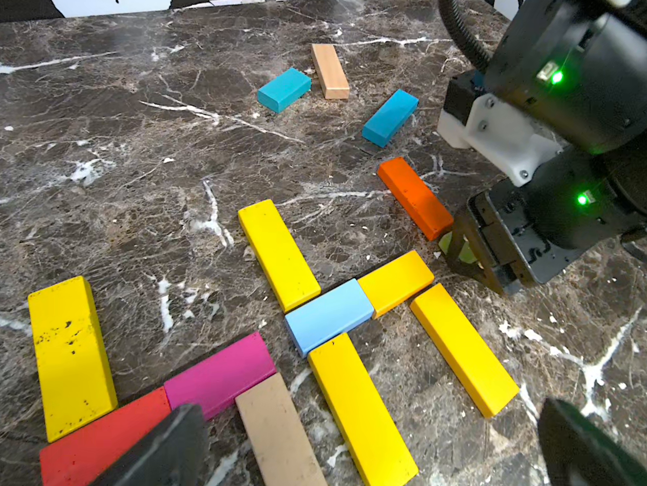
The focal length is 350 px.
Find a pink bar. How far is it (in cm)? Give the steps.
Pixel: (209, 386)
Opposite edges: (208, 358), (233, 402)
Span in pixels = √((233 - 208)² + (402 - 358)²) = 51 px
True span ≈ 3.0 cm
Depth = focal length · true span / span in pixels = 350 · 3.0 / 51 = 20.6 cm
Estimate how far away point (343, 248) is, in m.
0.303
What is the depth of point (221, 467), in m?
0.202
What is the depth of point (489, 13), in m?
0.667
